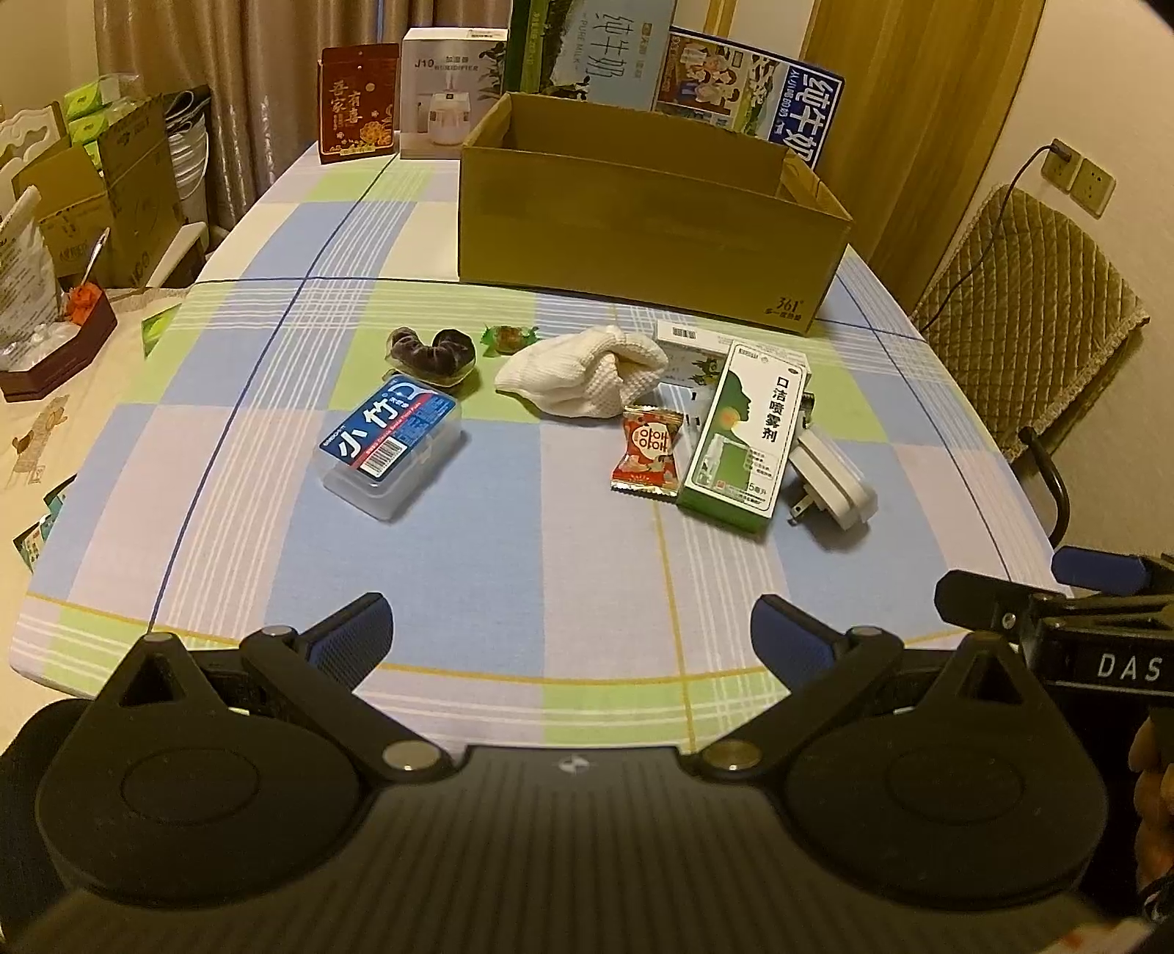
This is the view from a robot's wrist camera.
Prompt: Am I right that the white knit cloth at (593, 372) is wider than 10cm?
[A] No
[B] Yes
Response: A

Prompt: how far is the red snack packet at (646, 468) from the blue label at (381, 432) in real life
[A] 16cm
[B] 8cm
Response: A

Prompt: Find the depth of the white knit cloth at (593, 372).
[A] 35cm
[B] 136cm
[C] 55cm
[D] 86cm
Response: A

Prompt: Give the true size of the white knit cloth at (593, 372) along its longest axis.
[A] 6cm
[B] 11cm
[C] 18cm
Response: B

